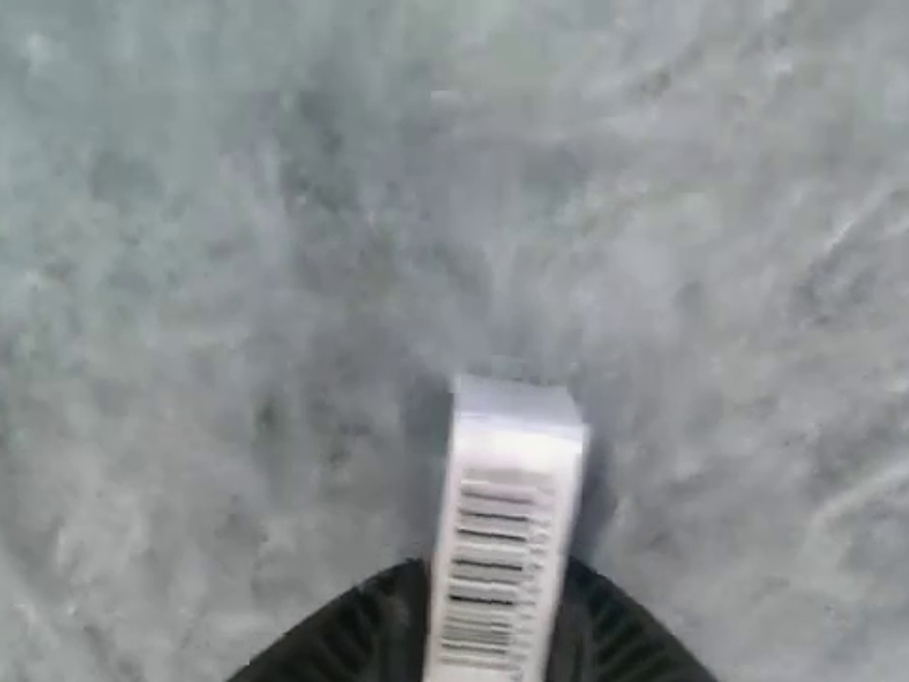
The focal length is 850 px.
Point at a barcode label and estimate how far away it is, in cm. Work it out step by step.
Location: (501, 531)
Opposite edges: (449, 566), (536, 580)
Size in the image = sqrt((536 - 449)**2 + (580 - 566)**2) = 88 px
True size ~ 1.1 cm
Depth = focal length * true size / size in the image = 850 * 1.1 / 88 = 10.6 cm
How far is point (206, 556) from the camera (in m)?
0.121
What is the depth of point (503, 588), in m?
0.109
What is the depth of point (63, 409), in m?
0.113
